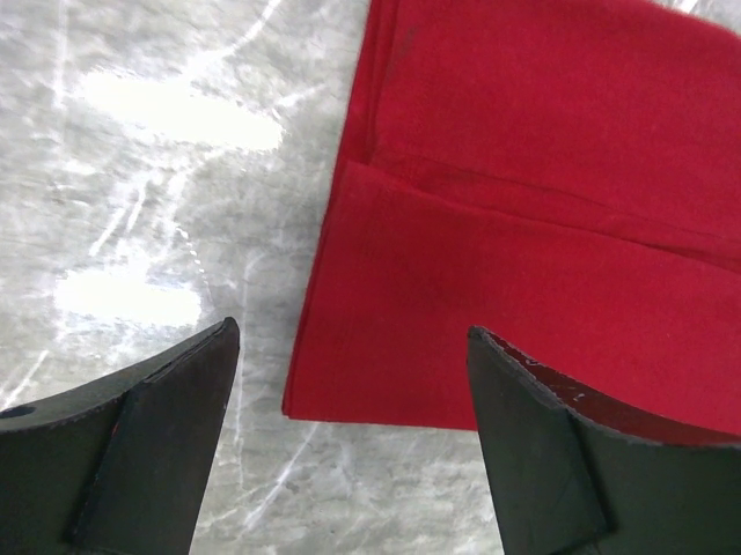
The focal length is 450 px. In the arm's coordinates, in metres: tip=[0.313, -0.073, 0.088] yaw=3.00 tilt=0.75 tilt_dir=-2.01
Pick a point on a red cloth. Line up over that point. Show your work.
Red cloth: pixel (536, 187)
Going straight down, the gripper lands at: (317, 290)
Gap right in the picture ≈ 0.114 m
Gap up in the picture ≈ 0.051 m
Picture right, in the arm's axes = (cos(yaw), sin(yaw)) = (cos(3.00), sin(3.00)) = (-0.990, 0.141)
Picture up, in the arm's axes = (-sin(yaw), cos(yaw)) = (-0.141, -0.990)
Move = gap right × picture right + gap up × picture up = 0.114 × (-0.990, 0.141) + 0.051 × (-0.141, -0.990) = (-0.120, -0.034) m
Target = tip + move = (0.313, -0.073) + (-0.120, -0.034) = (0.193, -0.107) m
Distance to move = √((-0.120)² + (-0.034)²) = 0.125 m
Lined up already (within 0.02 m)? 0.125 ≥ 0.02, so no
